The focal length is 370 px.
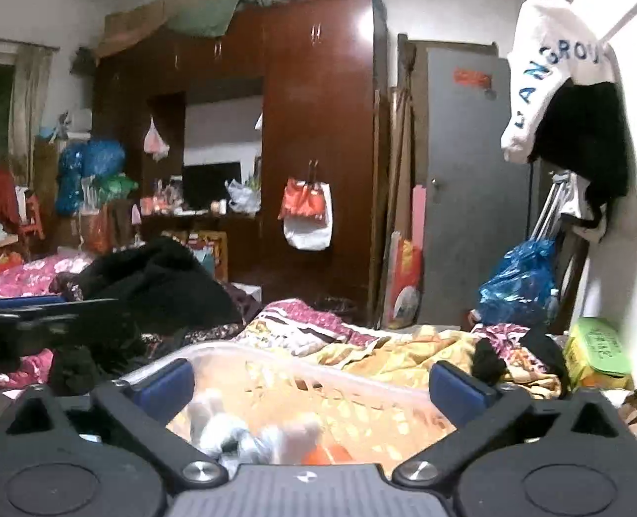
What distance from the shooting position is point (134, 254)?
1.383m

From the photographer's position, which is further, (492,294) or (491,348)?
(492,294)

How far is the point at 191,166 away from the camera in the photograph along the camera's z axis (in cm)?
300.2

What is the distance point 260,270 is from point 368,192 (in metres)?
0.969

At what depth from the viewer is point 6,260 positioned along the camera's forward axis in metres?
2.010

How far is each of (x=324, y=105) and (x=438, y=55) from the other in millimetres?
936

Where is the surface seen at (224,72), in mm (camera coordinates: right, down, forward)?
(-704, -1417, 2480)

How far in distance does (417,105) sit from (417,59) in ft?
1.336

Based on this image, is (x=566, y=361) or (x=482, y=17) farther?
(x=482, y=17)

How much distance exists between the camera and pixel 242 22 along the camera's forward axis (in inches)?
91.99

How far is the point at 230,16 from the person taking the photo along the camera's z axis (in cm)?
232.8

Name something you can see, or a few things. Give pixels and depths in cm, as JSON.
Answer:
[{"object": "grey door", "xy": [471, 192], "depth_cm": 242.2}, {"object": "dark wardrobe", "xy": [317, 143], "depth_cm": 237.5}, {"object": "blue bag", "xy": [515, 282], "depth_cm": 135.0}, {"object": "green box", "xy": [600, 346], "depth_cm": 83.8}]

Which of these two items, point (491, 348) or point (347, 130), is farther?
point (347, 130)

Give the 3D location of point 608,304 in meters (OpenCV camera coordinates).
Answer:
(1.020, 0.147, 0.996)

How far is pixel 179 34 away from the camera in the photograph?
2525 mm

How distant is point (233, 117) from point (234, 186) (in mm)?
793

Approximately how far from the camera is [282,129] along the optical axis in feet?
7.996

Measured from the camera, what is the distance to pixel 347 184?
236.5cm
